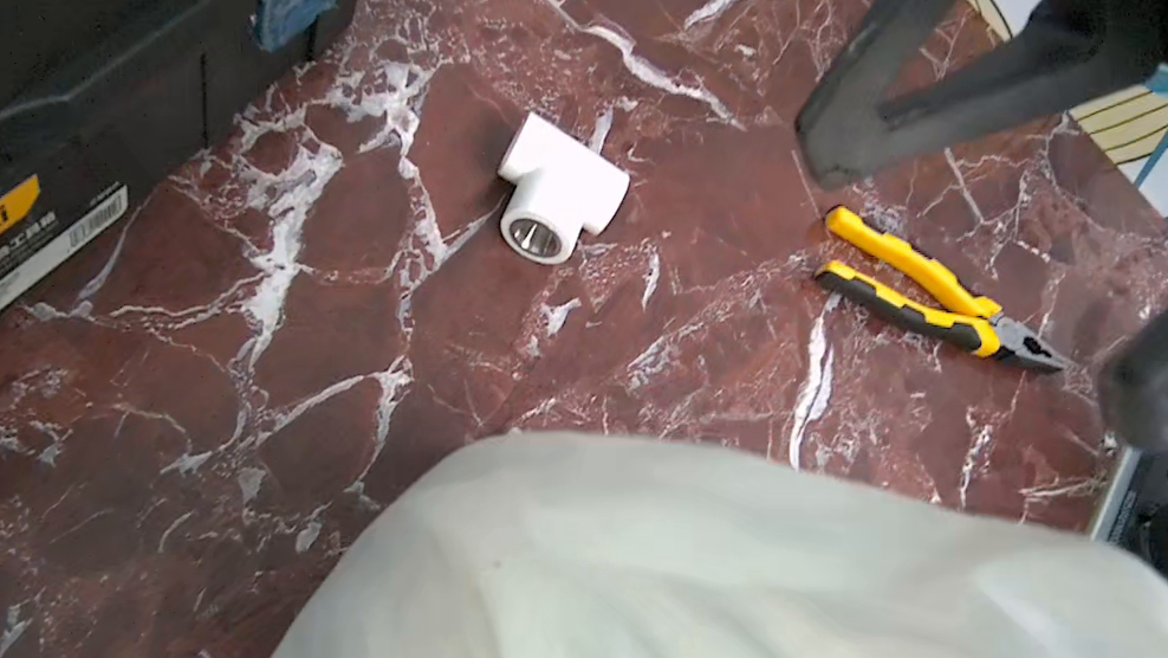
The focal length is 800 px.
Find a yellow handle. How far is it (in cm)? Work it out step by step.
Pixel: (843, 221)
Edges: (830, 212), (994, 317)
Size in the image = √((994 − 830)² + (317 − 212)²) = 195 px
True size ≈ 12.1 cm
Depth = focal length × true size / size in the image = 800 × 12.1 / 195 = 49.6 cm
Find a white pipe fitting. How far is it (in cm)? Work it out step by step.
Pixel: (568, 197)
Edges: (516, 251), (582, 146)
Size in the image = √((582 − 516)² + (251 − 146)²) = 124 px
True size ≈ 6.0 cm
Depth = focal length × true size / size in the image = 800 × 6.0 / 124 = 38.7 cm
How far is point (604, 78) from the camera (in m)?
0.474
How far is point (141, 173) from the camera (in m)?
0.332
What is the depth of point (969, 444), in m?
0.476
